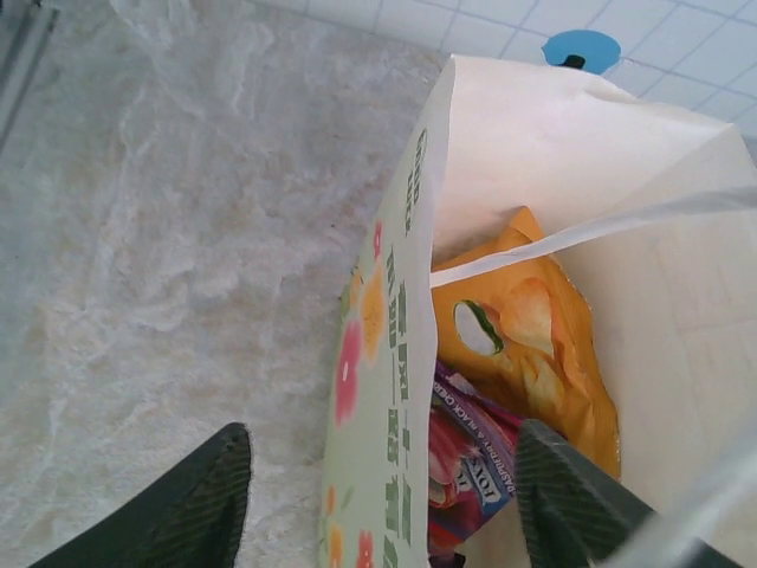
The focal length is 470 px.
Question: In the photo, do the fingertips sit to the right or to the left of the orange-yellow packet located at (x=513, y=324)?
Answer: left

Question: Determine whether the gripper lies to the right or left of the bag located at (x=509, y=136) in image coordinates.
Answer: left

Question: To put the orange-yellow packet located at (x=513, y=324) at the bag located at (x=509, y=136), which way in the frame must it move? Answer with up or down.
Answer: up

